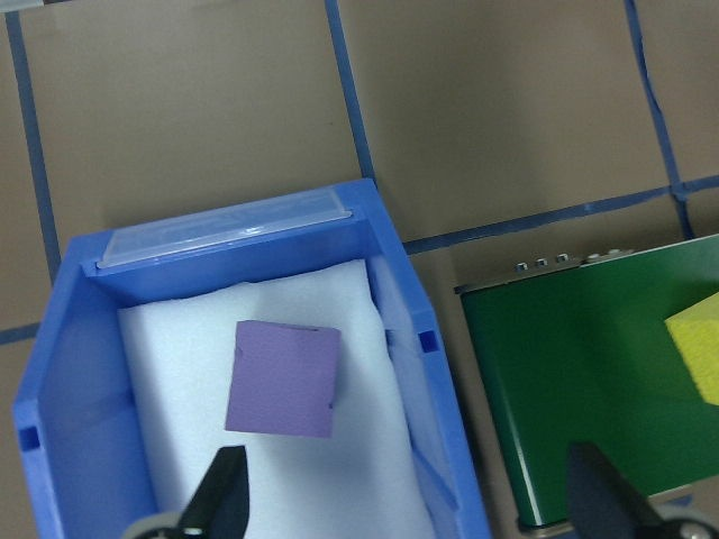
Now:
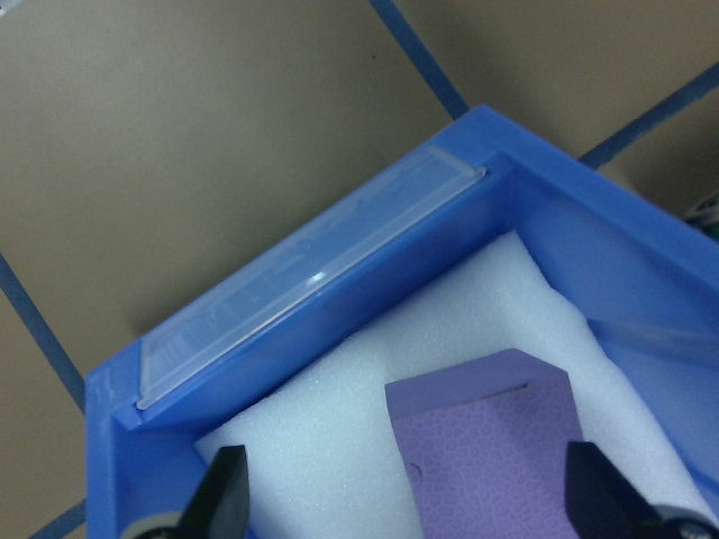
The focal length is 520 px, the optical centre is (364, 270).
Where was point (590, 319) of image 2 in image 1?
[387, 329]
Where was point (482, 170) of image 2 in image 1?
[349, 212]
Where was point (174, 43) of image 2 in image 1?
[212, 62]
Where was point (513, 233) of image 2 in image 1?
[363, 261]
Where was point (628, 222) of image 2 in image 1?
[393, 263]
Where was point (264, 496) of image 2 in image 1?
[146, 358]
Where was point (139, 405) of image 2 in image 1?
[98, 265]
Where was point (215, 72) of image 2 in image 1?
[230, 91]
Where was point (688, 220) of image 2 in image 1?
[456, 290]
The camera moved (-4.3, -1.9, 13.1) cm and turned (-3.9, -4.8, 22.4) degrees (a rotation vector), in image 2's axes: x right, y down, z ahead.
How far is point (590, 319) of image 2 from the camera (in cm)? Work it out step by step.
In image 1: (387, 329)
Lens distortion: small
Corrected for the turn = (387, 329) rotated by (3.9, 4.8, -22.4) degrees = (444, 273)
Shift in x = 444 − 590 = -146 px
Pixels from centre = 444 − 364 = 80 px
Depth = (focal length × move right − pixels from centre × move ahead) / shift = (520 × (-4.3) − 80 × 13.1) / (-146) = (-2236 − 1048) / (-146) = -3284 / (-146) = 22.5 cm
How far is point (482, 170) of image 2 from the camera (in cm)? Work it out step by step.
In image 1: (349, 212)
Lens distortion: small
Corrected for the turn = (349, 212) rotated by (3.9, 4.8, -22.4) degrees = (364, 179)
Shift in x = 364 − 482 = -118 px
Pixels from centre = 364 − 364 = 0 px
Depth = (focal length × move right − pixels from centre × move ahead) / shift = (520 × (-4.3) − 0 × 13.1) / (-118) = (-2236 − 0) / (-118) = -2236 / (-118) = 18.9 cm
